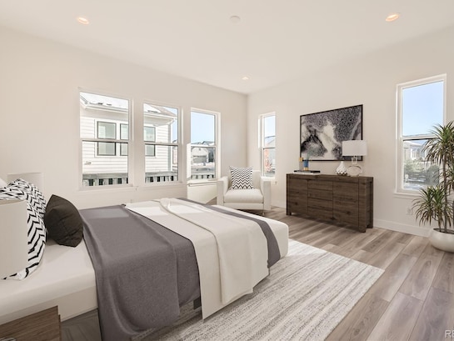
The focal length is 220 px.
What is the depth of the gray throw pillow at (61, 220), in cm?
143.8
